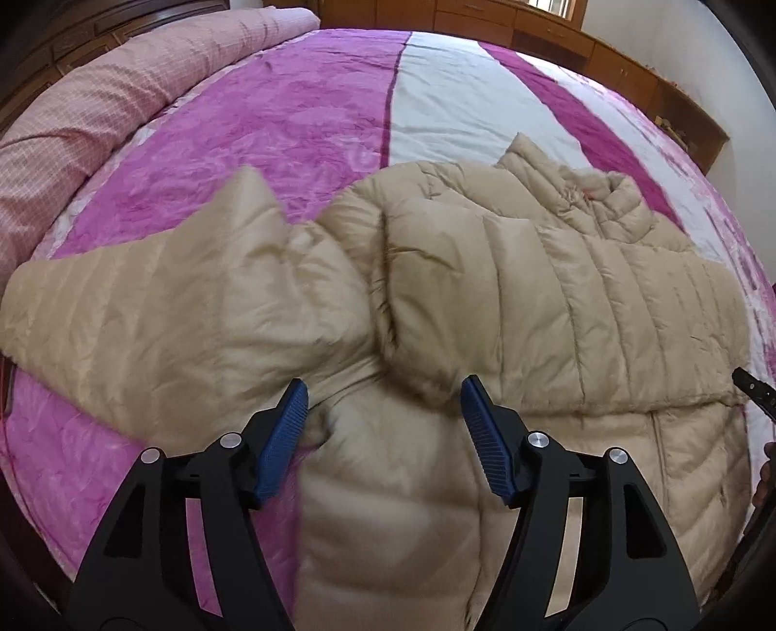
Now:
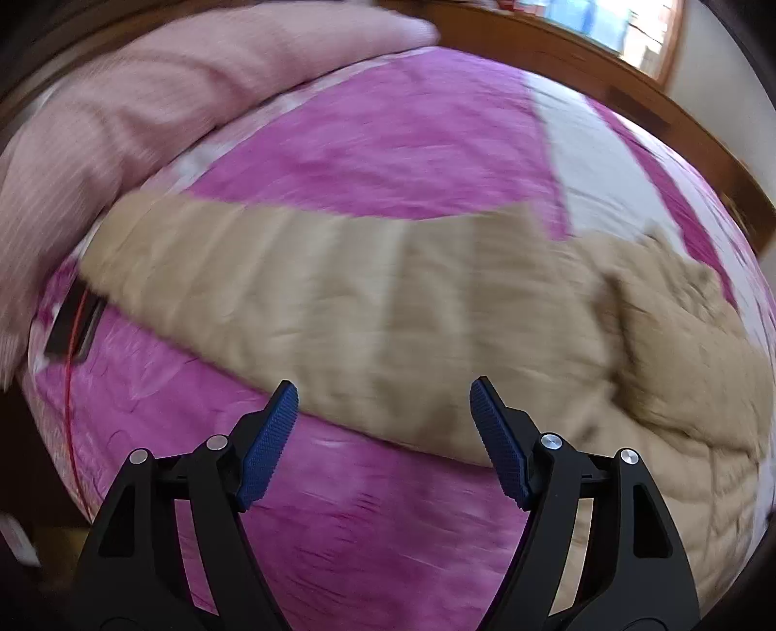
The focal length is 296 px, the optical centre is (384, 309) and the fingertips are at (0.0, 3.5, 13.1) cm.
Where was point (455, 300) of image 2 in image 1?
[163, 302]
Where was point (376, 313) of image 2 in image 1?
[132, 328]
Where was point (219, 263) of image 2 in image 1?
[57, 312]
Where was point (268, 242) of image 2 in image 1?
[84, 284]
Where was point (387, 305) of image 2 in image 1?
[139, 319]
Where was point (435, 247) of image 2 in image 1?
[168, 250]
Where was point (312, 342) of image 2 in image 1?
[95, 364]
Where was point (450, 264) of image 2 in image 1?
[169, 264]
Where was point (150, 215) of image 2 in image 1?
[27, 283]
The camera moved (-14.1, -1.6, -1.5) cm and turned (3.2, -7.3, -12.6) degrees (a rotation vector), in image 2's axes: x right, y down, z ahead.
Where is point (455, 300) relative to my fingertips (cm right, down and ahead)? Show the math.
Match in image 1: (163, 302)
Lens distortion: too large to triangulate
Depth by eye ~ 15.5 cm
Right of the camera = (x - centre x) * depth / focal length = (455 - 384) * 15.5 / 296 = 3.7 cm
Down from the camera = (y - centre y) * depth / focal length = (300 - 309) * 15.5 / 296 = -0.5 cm
Offset = (right, down, depth) - fingertips = (3.7, -0.5, 15.5) - (0.0, 3.5, 13.1) = (3.7, -4.0, 2.4) cm
If I closed now, would that point be between the fingertips? no
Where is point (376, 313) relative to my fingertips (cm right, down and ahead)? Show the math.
Match in image 1: (132, 328)
Lens distortion: too large to triangulate
Depth by eye ~ 17.1 cm
Right of the camera = (x - centre x) * depth / focal length = (376 - 384) * 17.1 / 296 = -0.5 cm
Down from the camera = (y - centre y) * depth / focal length = (313 - 309) * 17.1 / 296 = 0.2 cm
Offset = (right, down, depth) - fingertips = (-0.5, 0.2, 17.1) - (0.0, 3.5, 13.1) = (-0.5, -3.3, 4.0) cm
If I closed now, would that point be between the fingertips? no
